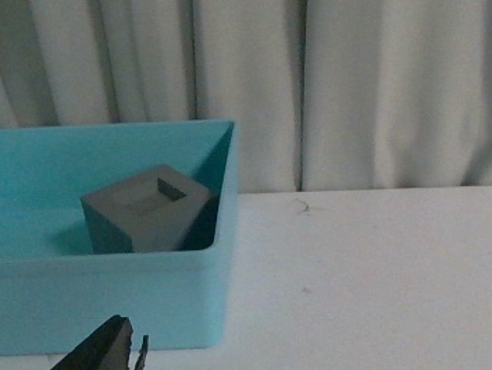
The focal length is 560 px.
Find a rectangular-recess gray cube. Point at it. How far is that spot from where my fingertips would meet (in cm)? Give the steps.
Where the fingertips would meet: at (332, 320), depth ≈ 10.0 cm
Rectangular-recess gray cube: at (143, 213), depth ≈ 47.7 cm
Forward = object depth − fingertip depth = 47.7 − 10.0 = 37.7 cm
Right of the fingertips ≈ -13.3 cm
Down from the fingertips ≈ -0.7 cm
Distance = √(forward² + right² + down²) = √(37.7² + (-13.3)² + (-0.7)²) = 40.0 cm
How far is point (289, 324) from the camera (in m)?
0.466
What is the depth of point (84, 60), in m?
0.558
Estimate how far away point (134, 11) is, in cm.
52.3
